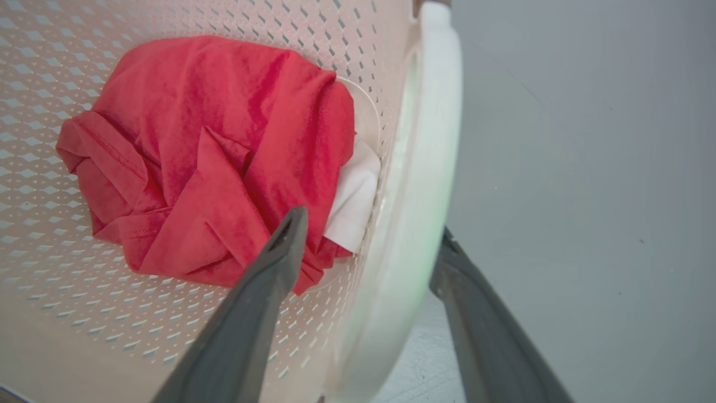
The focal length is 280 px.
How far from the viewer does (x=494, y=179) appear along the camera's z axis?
0.779ft

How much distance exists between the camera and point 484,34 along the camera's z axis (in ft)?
0.78

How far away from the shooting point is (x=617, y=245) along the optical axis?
225mm

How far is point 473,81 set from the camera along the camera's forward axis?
0.24 m

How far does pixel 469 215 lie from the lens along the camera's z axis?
23.9cm

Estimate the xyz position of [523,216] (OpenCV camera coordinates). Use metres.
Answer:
(0.142, 0.016, 0.234)

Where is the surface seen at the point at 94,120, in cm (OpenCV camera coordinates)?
(-20.7, -6.1, 21.0)

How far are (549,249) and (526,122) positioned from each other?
4.31 inches

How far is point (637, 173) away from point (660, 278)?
0.09 metres

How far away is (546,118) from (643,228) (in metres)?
0.12

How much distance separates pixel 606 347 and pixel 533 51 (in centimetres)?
25.9

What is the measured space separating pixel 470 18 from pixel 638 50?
0.481ft

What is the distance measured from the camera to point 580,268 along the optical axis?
8.98 inches

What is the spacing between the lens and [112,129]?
0.689 feet

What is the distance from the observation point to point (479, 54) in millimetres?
239

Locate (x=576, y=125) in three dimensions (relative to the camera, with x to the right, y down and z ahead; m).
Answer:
(0.186, -0.062, 0.230)

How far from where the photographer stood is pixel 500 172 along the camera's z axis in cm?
23.7
